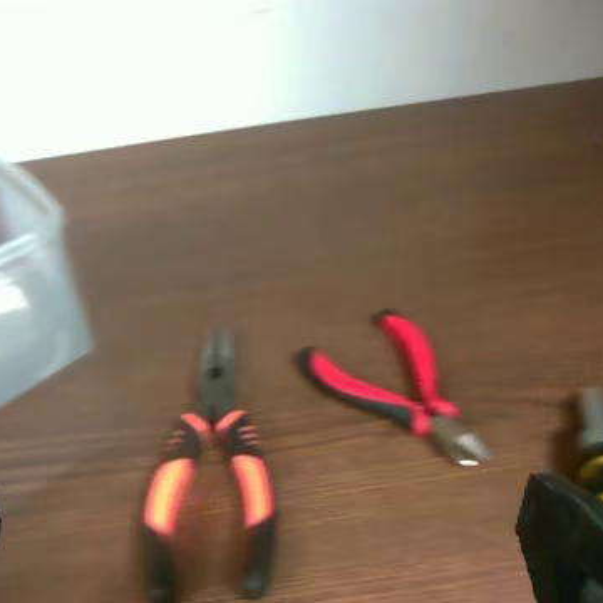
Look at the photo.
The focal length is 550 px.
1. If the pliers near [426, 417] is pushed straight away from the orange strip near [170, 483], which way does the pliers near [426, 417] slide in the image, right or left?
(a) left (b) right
b
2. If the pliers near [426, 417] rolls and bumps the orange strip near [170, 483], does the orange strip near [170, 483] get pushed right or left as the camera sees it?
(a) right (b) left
b
